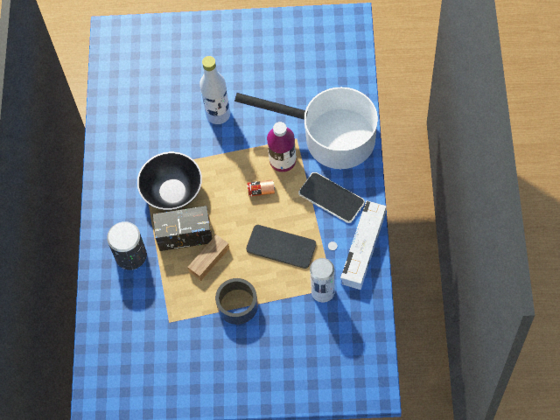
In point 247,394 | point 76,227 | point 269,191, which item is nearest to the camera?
point 247,394

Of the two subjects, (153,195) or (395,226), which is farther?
(395,226)

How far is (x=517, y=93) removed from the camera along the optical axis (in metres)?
3.664

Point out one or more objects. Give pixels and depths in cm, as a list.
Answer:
- bottle (214, 93): 279.7 cm
- box (182, 228): 272.3 cm

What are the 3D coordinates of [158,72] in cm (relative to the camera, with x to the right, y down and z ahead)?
(-30.0, -34.2, 299.6)

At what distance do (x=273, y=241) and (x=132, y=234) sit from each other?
12.79 inches

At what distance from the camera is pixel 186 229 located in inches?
107.16

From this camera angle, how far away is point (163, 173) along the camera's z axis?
2.857 m

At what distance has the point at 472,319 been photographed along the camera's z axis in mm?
2749

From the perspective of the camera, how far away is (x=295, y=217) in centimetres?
280.3

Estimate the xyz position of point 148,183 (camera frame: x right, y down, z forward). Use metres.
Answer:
(-0.309, -0.063, 2.837)

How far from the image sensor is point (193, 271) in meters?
2.722

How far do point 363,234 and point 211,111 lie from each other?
18.76 inches

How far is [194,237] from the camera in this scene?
274.3 cm

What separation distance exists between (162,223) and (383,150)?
106.2 cm

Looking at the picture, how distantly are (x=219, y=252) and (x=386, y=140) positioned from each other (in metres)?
1.031

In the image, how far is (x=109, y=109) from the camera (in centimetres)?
295.5

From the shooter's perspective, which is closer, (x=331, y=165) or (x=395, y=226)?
(x=331, y=165)
